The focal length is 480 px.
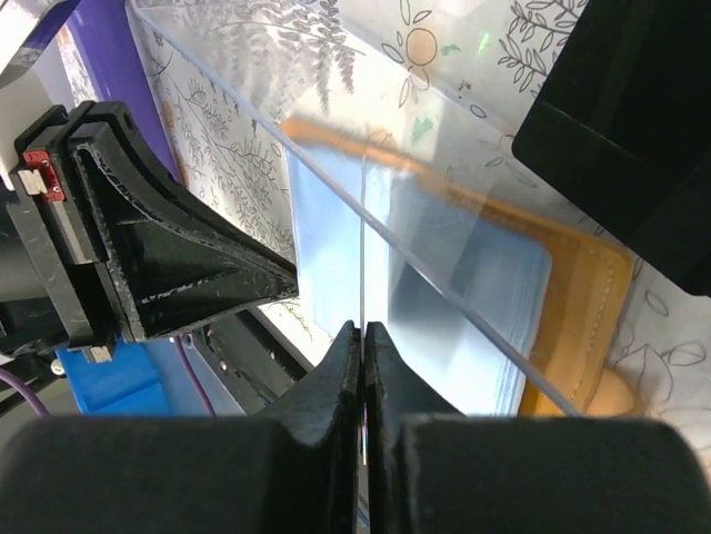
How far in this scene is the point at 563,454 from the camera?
0.104 ft

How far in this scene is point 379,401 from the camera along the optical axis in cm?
8.6

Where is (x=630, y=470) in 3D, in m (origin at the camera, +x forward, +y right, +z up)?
(0.031, 0.018, -0.013)

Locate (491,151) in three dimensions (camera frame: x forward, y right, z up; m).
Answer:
(0.143, 0.041, 0.034)

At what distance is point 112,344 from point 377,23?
175mm

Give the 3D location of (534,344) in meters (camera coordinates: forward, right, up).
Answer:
(0.144, 0.054, -0.023)

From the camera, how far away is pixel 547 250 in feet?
0.424

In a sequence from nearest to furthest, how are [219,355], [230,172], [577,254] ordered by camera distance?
[577,254] < [230,172] < [219,355]

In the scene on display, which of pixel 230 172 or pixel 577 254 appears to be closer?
pixel 577 254

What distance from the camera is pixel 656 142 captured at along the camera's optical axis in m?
0.095

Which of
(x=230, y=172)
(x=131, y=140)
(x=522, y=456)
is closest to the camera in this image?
(x=522, y=456)

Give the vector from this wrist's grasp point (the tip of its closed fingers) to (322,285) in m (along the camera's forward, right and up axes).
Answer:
(0.067, -0.017, 0.012)

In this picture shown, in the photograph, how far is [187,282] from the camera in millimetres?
233

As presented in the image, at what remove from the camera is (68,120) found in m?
0.193

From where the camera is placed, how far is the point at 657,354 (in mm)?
125

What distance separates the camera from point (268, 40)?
21.3 cm

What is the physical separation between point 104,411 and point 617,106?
789 millimetres

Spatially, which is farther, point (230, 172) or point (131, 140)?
point (230, 172)

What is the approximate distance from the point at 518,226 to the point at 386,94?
2.71 inches

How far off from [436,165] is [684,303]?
0.084 meters

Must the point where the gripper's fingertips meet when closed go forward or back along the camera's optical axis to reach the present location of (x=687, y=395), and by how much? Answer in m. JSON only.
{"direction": "back", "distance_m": 0.027}

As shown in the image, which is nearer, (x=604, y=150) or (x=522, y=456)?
(x=522, y=456)

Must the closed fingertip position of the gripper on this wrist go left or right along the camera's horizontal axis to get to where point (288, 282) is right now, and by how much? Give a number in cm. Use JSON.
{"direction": "left", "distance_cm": 3.7}

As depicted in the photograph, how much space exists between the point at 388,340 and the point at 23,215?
0.148m

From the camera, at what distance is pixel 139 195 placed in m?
0.201

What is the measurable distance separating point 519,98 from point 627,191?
43 mm

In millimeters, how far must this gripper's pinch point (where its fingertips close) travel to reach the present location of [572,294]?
62
